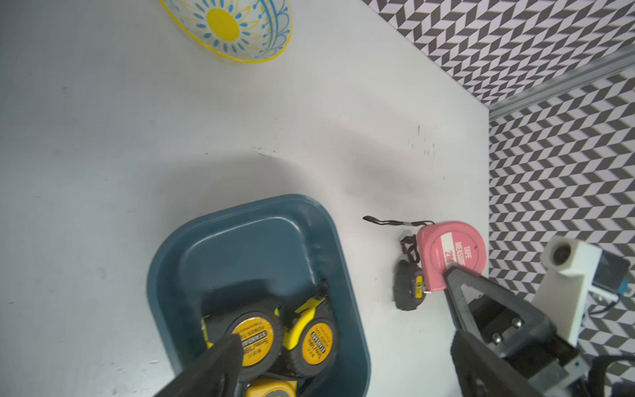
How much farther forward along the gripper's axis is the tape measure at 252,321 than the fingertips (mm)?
87
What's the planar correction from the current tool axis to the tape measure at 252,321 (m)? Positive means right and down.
[-0.078, 0.106]
